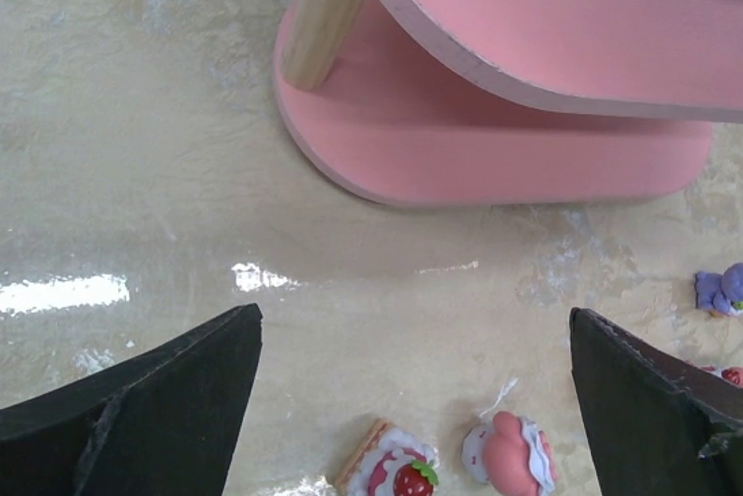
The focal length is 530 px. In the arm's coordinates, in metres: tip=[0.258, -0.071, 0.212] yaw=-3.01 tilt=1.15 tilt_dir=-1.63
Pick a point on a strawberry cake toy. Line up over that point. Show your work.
Strawberry cake toy: at (389, 480)
Going straight down, the gripper lands at: (296, 349)
Error right in the picture: about 0.045 m
Error up in the picture: about -0.069 m
Picture right, in the arm's axes = (cos(yaw), sin(yaw)) = (cos(-3.01), sin(-3.01)) = (-0.991, -0.131)
Picture up, in the arm's axes = (-sin(yaw), cos(yaw)) = (0.131, -0.991)
Move = error right * picture right + error up * picture up = 0.045 * (-0.991, -0.131) + (-0.069) * (0.131, -0.991) = (-0.054, 0.062) m
Goal = tip + move = (0.258, -0.071) + (-0.054, 0.062) = (0.204, -0.009) m
Length of the move = sqrt((-0.054)^2 + 0.062^2) = 0.082 m
Lined up to begin with (within 0.02 m)? 0.082 >= 0.02, so no
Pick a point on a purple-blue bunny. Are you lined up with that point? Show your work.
Purple-blue bunny: at (724, 294)
Going straight down, the gripper lands at: (296, 349)
Error right in the picture: about 0.356 m
Error up in the picture: about 0.055 m
Picture right, in the arm's axes = (cos(yaw), sin(yaw)) = (cos(-3.01), sin(-3.01)) = (-0.991, -0.131)
Picture up, in the arm's axes = (-sin(yaw), cos(yaw)) = (0.131, -0.991)
Move = error right * picture right + error up * picture up = 0.356 * (-0.991, -0.131) + 0.055 * (0.131, -0.991) = (-0.346, -0.101) m
Goal = tip + move = (0.258, -0.071) + (-0.346, -0.101) = (-0.088, -0.172) m
Length of the move = sqrt((-0.346)^2 + (-0.101)^2) = 0.360 m
Lined up (within 0.02 m)? 0.360 >= 0.02, so no
